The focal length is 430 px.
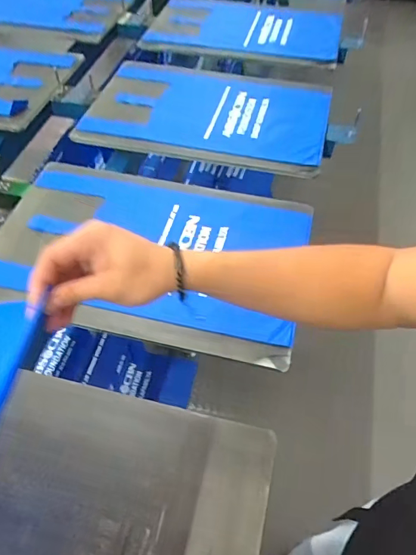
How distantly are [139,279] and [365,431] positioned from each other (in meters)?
0.79

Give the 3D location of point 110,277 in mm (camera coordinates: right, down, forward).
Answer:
(-81, 2, 355)

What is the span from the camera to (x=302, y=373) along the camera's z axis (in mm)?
930

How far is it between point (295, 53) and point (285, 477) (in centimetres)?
131.3

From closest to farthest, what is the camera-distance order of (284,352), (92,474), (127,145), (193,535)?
(193,535) < (92,474) < (284,352) < (127,145)

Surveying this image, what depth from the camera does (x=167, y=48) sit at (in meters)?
1.42

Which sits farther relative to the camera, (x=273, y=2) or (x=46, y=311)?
(x=273, y=2)

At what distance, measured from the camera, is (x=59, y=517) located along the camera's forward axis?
530 millimetres

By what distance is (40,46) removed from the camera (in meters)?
1.52

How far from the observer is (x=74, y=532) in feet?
1.70

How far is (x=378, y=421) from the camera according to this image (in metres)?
0.94

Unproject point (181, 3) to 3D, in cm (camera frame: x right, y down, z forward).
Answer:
(-9.8, -98.0, 166.5)

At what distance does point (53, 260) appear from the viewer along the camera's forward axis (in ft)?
1.12

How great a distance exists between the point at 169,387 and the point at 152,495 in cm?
105.0

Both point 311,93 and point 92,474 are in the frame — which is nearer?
point 92,474

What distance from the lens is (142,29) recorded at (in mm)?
1514

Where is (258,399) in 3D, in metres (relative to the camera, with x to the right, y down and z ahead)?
(0.116, 0.281, 0.946)

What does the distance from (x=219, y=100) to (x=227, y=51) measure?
26.2cm

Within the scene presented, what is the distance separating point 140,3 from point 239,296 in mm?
1660

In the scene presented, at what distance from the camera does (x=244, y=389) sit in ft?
3.10

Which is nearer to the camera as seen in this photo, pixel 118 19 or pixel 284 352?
pixel 284 352

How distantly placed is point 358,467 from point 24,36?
1.65 metres

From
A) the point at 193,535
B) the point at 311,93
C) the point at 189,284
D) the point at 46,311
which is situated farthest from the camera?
the point at 311,93
